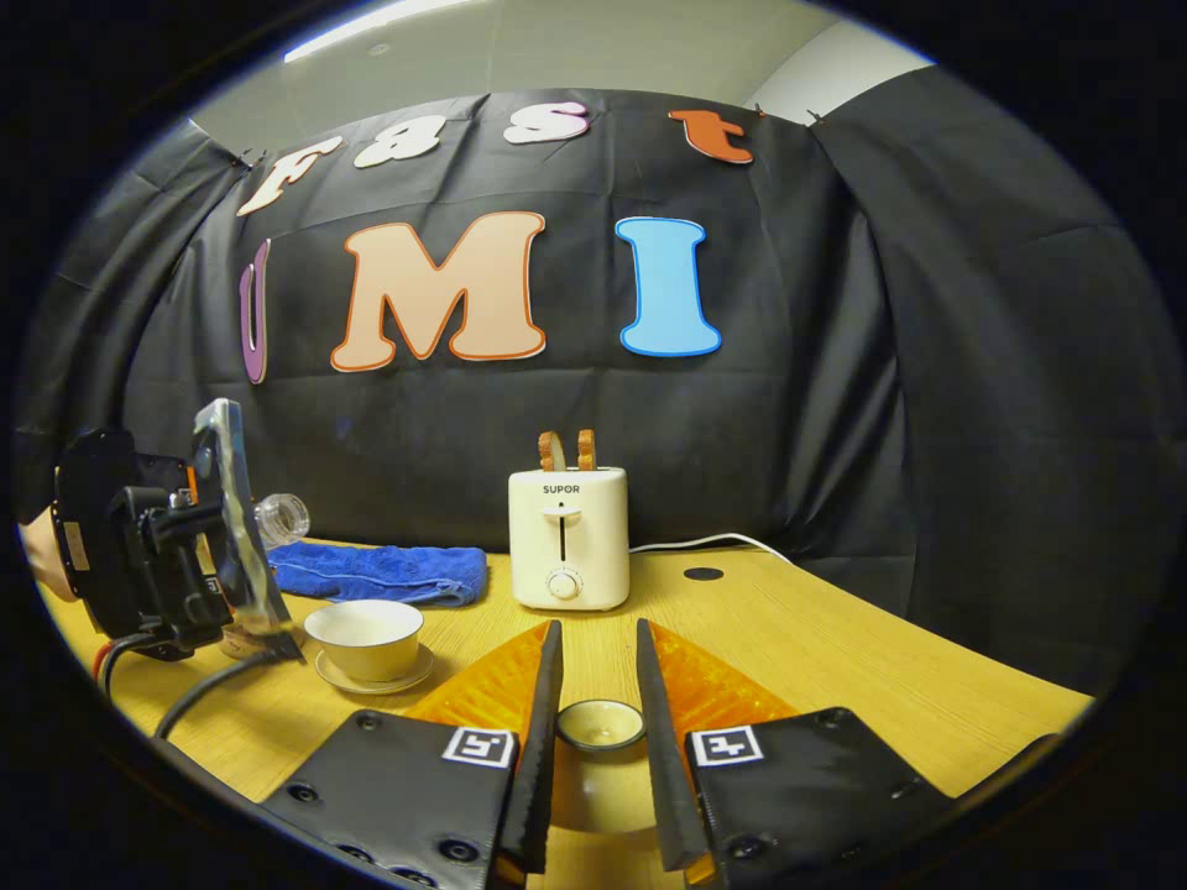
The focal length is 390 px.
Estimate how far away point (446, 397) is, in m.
0.578
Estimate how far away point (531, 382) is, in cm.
59.0
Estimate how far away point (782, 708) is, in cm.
7.4
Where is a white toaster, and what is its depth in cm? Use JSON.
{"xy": [568, 504], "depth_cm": 38.0}
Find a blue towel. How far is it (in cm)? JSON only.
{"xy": [424, 576], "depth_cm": 41.0}
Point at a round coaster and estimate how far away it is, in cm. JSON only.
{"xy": [331, 671], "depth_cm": 19.3}
